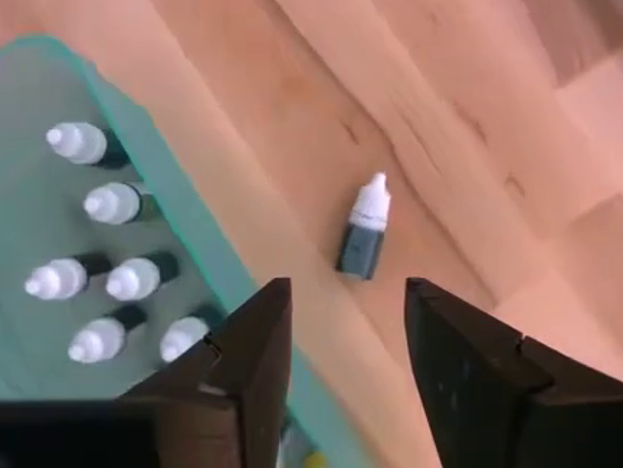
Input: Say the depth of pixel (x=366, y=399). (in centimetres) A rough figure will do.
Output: Depth: 23 cm.
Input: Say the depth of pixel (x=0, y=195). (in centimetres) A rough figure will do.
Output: Depth: 24 cm.
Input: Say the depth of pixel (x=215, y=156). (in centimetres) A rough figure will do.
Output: Depth: 23 cm.
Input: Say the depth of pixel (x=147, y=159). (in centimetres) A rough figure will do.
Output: Depth: 23 cm.
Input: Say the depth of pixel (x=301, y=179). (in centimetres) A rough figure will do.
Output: Depth: 23 cm.
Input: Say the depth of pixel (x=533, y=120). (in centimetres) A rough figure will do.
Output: Depth: 21 cm.
